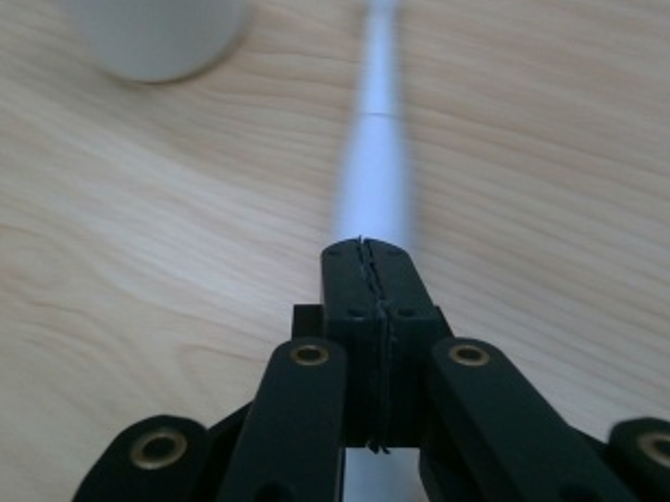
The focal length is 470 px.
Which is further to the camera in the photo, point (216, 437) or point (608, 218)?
point (608, 218)

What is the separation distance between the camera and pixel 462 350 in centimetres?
7.3

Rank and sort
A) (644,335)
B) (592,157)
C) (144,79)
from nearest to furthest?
1. (644,335)
2. (592,157)
3. (144,79)

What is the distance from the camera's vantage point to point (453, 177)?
0.533 ft

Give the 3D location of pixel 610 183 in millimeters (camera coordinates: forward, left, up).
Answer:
(157, -90, 22)

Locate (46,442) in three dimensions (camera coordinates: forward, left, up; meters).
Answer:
(0.136, 0.085, -0.056)

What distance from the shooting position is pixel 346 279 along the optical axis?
90mm

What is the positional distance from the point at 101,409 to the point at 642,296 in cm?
16.4

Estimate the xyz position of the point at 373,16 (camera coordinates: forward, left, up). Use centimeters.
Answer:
(19.9, -1.6, 9.9)

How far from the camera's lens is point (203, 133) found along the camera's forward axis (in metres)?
0.18

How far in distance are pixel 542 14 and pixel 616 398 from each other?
149mm

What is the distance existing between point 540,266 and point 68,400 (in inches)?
5.90

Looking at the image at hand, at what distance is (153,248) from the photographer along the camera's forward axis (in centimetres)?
16.0

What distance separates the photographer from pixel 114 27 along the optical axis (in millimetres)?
165

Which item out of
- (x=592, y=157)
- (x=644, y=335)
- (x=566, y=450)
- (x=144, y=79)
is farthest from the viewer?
(x=144, y=79)

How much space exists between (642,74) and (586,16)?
0.04 m

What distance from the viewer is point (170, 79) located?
0.621 feet

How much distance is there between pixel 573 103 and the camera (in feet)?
0.56

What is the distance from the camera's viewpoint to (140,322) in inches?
5.89

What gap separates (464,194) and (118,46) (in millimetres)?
138

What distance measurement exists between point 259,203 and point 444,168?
6.5cm

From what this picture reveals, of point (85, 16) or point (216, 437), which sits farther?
point (85, 16)
